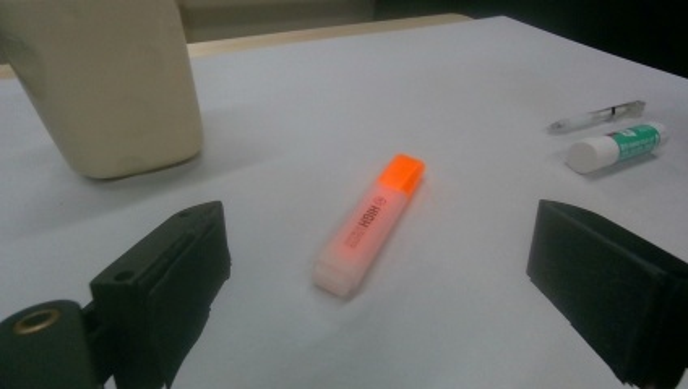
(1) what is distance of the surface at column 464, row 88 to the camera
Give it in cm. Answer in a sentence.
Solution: The surface at column 464, row 88 is at a depth of 37.8 cm.
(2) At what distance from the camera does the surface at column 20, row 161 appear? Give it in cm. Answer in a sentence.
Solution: From where the picture was taken, the surface at column 20, row 161 is about 23.2 cm away.
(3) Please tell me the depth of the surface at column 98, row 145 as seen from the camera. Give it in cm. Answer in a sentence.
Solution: The surface at column 98, row 145 has a depth from the camera of 20.5 cm.
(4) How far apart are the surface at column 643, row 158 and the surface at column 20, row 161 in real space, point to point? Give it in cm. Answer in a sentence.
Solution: The Euclidean distance from the surface at column 643, row 158 to the surface at column 20, row 161 measures 48.1 cm.
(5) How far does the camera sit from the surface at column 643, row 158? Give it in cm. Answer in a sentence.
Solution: The range from the camera to the surface at column 643, row 158 is 30.4 cm.
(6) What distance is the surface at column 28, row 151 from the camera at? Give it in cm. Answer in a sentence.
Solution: From the look of it, the surface at column 28, row 151 is 24.0 cm from the camera.
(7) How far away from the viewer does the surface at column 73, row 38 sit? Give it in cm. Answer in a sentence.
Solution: The camera sees the surface at column 73, row 38 at a depth of 16.8 cm.
